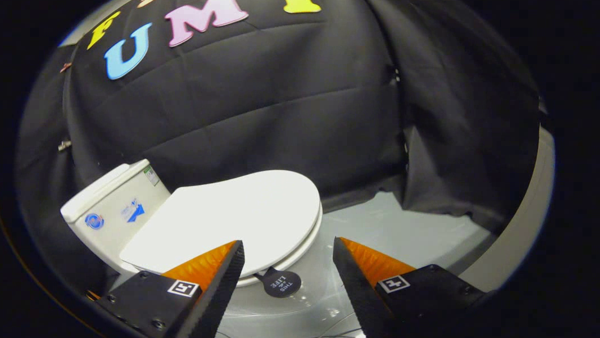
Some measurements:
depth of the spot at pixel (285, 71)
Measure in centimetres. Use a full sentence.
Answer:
The range from the camera to the spot at pixel (285, 71) is 62.2 centimetres.
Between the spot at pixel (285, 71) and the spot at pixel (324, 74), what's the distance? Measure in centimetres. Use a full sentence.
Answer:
From the spot at pixel (285, 71) to the spot at pixel (324, 74) it is 15.7 centimetres.
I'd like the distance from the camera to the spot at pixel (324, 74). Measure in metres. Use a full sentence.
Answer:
The range from the camera to the spot at pixel (324, 74) is 0.649 metres.
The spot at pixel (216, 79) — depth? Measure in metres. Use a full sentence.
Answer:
The spot at pixel (216, 79) lies at roughly 0.587 metres from the camera.
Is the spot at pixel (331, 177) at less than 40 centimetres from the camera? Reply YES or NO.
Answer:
NO
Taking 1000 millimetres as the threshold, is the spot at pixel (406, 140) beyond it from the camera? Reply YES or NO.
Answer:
NO
